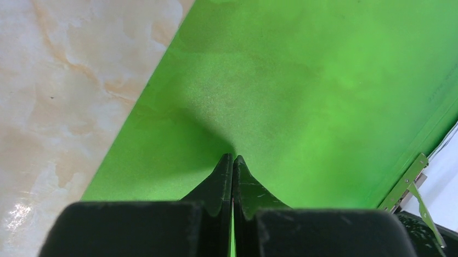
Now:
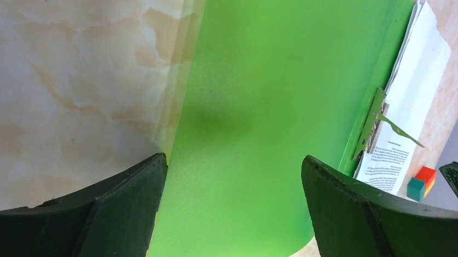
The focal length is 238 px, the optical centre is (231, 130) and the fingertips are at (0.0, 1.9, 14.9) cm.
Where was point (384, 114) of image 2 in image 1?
[417, 186]
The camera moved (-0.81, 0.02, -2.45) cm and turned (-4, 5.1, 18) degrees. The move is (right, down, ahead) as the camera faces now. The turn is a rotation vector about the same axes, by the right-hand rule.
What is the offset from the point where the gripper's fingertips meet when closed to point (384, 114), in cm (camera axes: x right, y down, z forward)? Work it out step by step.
Same point in image 1: (417, 186)
Lens distortion: small
Corrected for the turn = (417, 186) rotated by (4, -5.1, -18) degrees = (389, 113)
Parallax in x = 389 - 384 = 5 px, too small to triangulate
Depth by eye ≈ 30.4 cm
Right of the camera ≈ 19.8 cm
Down from the camera ≈ -2.1 cm
From the fingertips = (right, down, depth) - fingertips = (19.8, -2.1, 30.4) - (0.0, 1.9, 14.9) = (19.8, -4.0, 15.5) cm
Between the fingers? no
